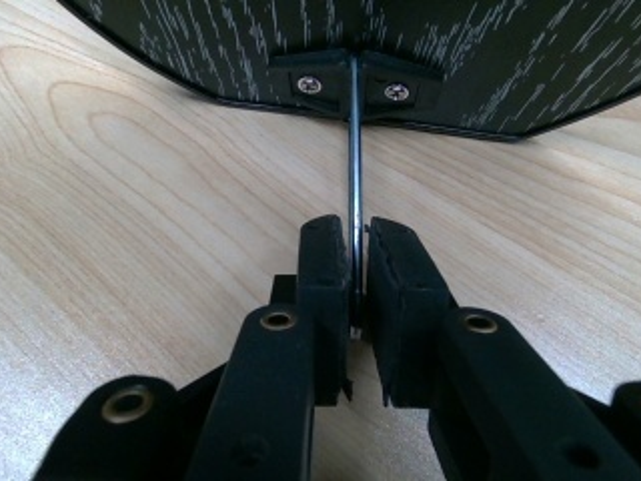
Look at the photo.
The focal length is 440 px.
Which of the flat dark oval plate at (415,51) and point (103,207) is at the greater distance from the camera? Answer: The more distant is point (103,207).
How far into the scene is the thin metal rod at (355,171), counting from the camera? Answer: Close to 4.1in.
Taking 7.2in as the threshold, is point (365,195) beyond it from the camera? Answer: No
